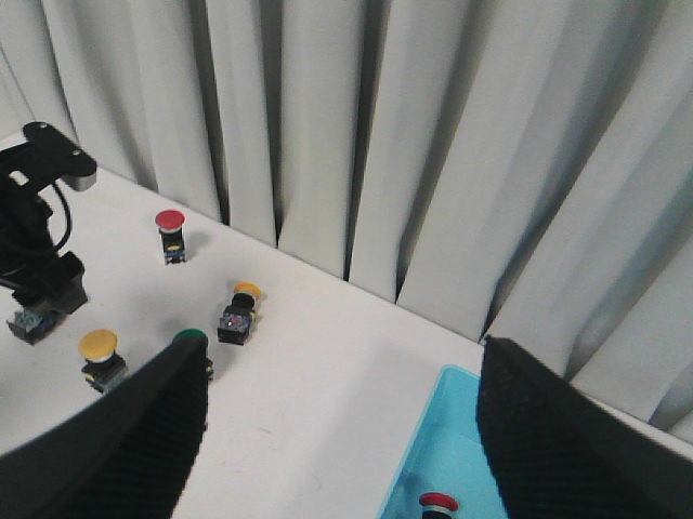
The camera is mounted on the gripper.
<question>Give me the depth of point column 314, row 228. Use centimeters.</question>
<answer>74.6</answer>
<question>Which is closer to the camera if you compare point column 196, row 422 and point column 637, row 55?</question>
<answer>point column 196, row 422</answer>
<question>Distance of point column 688, row 268 from the lens, in centimeters?</question>
<answer>51.3</answer>
<question>What's the distance from my viewpoint to point column 64, row 302, in centimeters?</question>
<answer>43.2</answer>
<question>How far from the camera would you say point column 51, row 397 is, in centimeters?</question>
<answer>59.7</answer>
